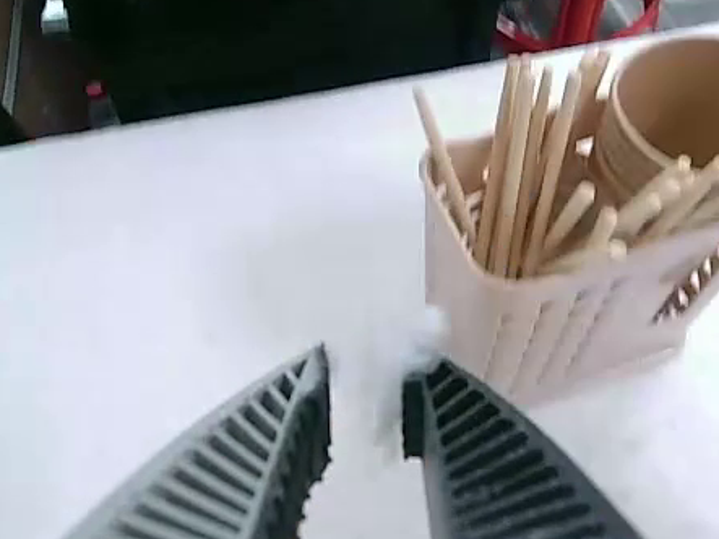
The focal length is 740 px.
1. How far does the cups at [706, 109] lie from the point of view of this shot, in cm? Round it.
33cm.
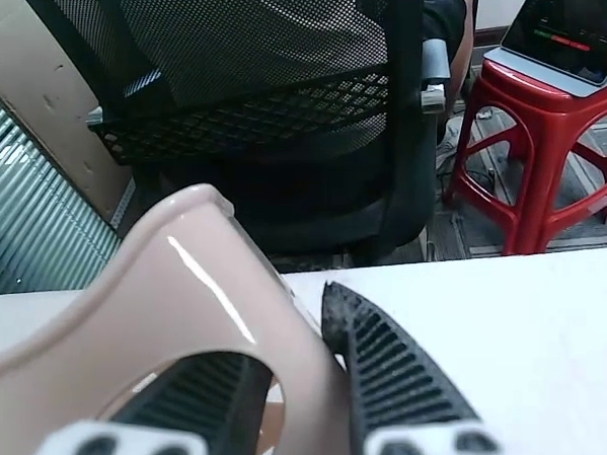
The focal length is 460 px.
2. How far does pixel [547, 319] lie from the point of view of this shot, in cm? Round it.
28cm.
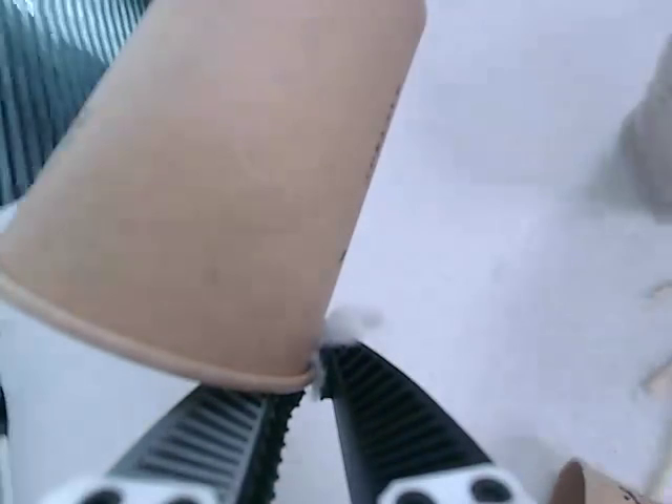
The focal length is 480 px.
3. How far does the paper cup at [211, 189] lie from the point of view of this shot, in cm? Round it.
12cm.
